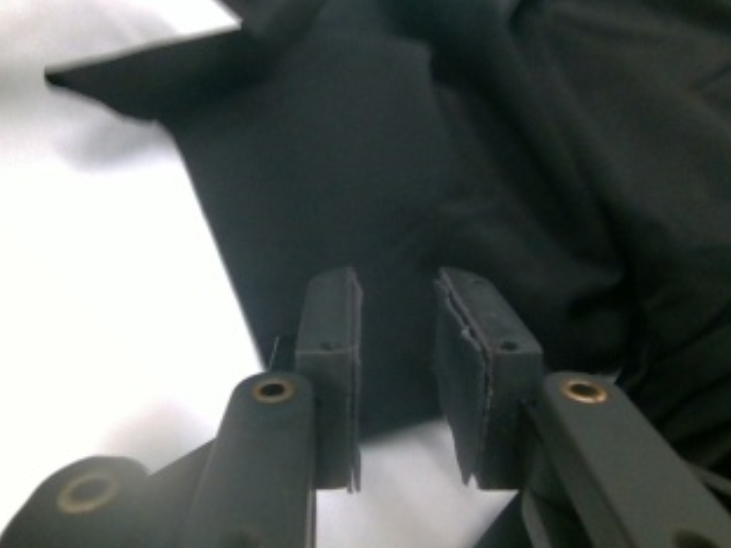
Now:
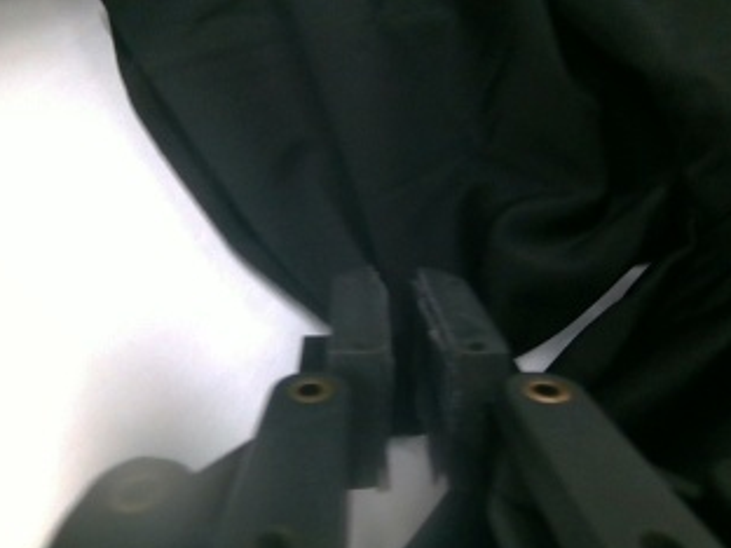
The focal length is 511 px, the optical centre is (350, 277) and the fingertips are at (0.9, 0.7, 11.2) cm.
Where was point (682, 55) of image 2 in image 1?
[639, 193]
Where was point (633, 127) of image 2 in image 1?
[597, 255]
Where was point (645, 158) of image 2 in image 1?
[608, 285]
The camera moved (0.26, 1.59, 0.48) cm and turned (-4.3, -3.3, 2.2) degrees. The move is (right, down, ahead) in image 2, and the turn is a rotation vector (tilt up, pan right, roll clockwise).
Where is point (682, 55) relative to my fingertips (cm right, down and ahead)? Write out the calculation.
Match in image 1: (639, 193)
Lens distortion: small
Corrected for the turn = (639, 193) rotated by (4.3, 3.3, -2.2) degrees = (680, 137)
Shift in y = 137 - 55 = 82 px
Pixels from centre = 137 - 277 = -140 px
Depth = (focal length * move down - pixels from centre * move ahead) / shift = (511 * 1.59 - (-140) * 0.48) / 82 = (812.49 - (-67.2)) / 82 = 879.69 / 82 = 10.7 cm
Right of the camera = (x - centre x) * depth / focal length = (682 - 350) * 10.7 / 511 = 7.0 cm
Down from the camera = (y - centre y) * depth / focal length = (55 - 277) * 10.7 / 511 = -4.6 cm
From the fingertips = (right, down, depth) - fingertips = (7.0, -4.6, 10.7) - (0.9, 0.7, 11.2) = (6.1, -5.3, -0.5) cm
Is that point where the fingertips would close? no
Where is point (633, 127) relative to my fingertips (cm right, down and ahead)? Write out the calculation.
Match in image 1: (597, 255)
Lens distortion: small
Corrected for the turn = (597, 255) rotated by (4.3, 3.3, -2.2) degrees = (634, 205)
Shift in y = 205 - 127 = 78 px
Pixels from centre = 205 - 277 = -72 px
Depth = (focal length * move down - pixels from centre * move ahead) / shift = (511 * 1.59 - (-72) * 0.48) / 78 = (812.49 - (-34.56)) / 78 = 847.05 / 78 = 10.9 cm
Right of the camera = (x - centre x) * depth / focal length = (633 - 350) * 10.9 / 511 = 6.0 cm
Down from the camera = (y - centre y) * depth / focal length = (127 - 277) * 10.9 / 511 = -3.2 cm
From the fingertips = (right, down, depth) - fingertips = (6.0, -3.2, 10.9) - (0.9, 0.7, 11.2) = (5.1, -3.9, -0.3) cm
Is that point where the fingertips would close? no
